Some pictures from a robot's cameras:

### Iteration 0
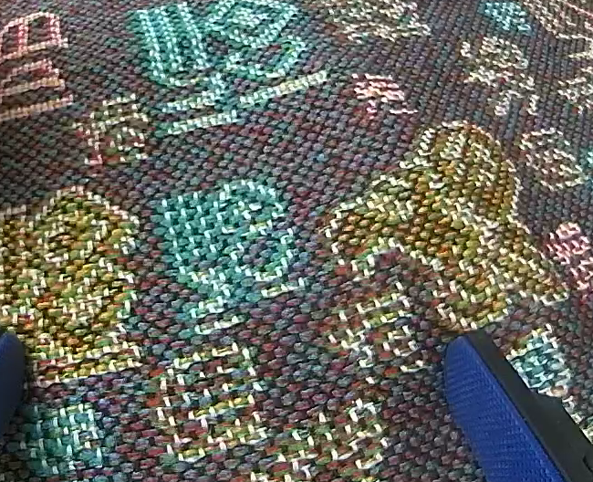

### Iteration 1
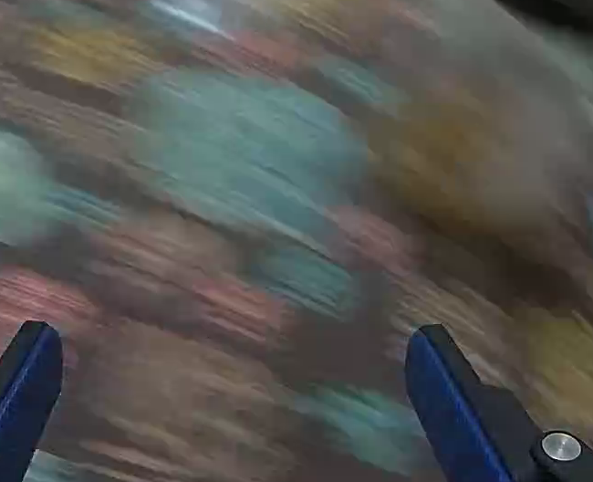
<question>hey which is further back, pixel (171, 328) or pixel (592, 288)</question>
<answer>pixel (592, 288)</answer>
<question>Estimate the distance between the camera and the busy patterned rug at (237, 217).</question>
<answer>about 8.6 inches</answer>
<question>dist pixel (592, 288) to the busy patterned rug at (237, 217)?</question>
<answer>about 6.5 inches</answer>
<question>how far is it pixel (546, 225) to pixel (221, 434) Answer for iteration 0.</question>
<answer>about 3.9 inches</answer>
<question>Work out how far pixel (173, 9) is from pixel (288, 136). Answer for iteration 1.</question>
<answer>about 4.4 inches</answer>
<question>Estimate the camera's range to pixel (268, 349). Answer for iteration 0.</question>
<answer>about 4.7 inches</answer>
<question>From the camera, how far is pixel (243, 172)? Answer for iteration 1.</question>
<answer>about 9.1 inches</answer>
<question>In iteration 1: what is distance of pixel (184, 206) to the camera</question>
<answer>about 8.5 inches</answer>
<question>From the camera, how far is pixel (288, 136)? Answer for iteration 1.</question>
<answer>about 9.8 inches</answer>
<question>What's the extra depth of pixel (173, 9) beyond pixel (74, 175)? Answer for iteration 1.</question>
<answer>about 3.1 inches</answer>
